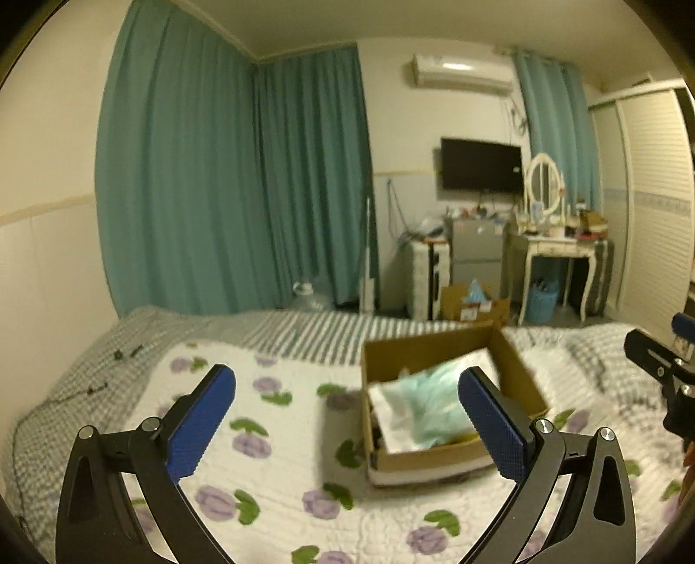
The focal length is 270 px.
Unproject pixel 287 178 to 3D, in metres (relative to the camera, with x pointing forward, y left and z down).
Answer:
(2.103, 0.492, -0.972)

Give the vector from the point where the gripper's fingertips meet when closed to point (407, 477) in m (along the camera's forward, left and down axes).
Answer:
(0.114, -0.071, 0.175)

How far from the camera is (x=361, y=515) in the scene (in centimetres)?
23.3

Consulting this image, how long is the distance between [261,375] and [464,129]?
88.25 inches

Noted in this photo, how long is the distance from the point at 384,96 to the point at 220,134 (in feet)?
4.333

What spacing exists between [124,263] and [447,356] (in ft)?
3.766

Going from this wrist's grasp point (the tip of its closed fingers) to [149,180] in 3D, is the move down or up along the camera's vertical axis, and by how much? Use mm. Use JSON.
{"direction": "up", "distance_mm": 545}

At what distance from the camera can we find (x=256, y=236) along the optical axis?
6.476ft

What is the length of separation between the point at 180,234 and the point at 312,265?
4.275 feet

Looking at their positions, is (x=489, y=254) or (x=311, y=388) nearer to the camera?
(x=311, y=388)

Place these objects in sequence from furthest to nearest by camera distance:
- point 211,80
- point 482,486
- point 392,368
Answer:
point 211,80
point 392,368
point 482,486

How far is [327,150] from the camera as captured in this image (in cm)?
199.0

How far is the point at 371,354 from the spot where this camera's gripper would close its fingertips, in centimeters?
26.4

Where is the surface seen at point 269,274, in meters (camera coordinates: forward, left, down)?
(2.188, 0.638, -0.146)

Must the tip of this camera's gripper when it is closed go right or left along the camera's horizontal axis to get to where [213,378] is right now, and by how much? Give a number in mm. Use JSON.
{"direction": "left", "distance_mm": 49}

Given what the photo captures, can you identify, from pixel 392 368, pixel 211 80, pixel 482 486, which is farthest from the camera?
pixel 211 80

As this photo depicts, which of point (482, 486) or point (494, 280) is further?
point (494, 280)

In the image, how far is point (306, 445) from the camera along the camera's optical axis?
319mm

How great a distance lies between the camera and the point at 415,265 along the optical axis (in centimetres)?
174.3

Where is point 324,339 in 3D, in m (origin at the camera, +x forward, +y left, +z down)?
(0.551, 0.043, 0.099)

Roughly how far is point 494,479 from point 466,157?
6.963ft

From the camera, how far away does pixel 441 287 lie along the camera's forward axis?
5.826ft

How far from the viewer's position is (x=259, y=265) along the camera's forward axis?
2.033m

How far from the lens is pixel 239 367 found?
0.424 meters

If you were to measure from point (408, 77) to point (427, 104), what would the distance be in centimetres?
30.3

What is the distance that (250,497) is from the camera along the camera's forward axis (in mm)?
214

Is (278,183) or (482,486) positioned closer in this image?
(482,486)
